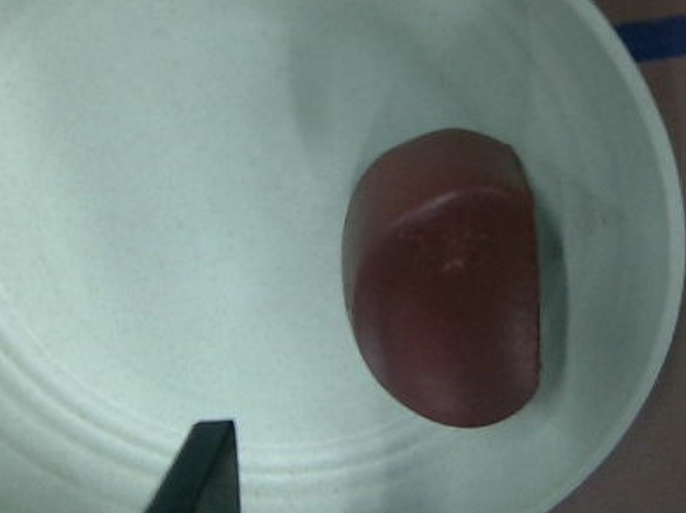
1. how far r the fingers from the brown bun near (446, 273)
[mm] Roughly is fine.
33 mm
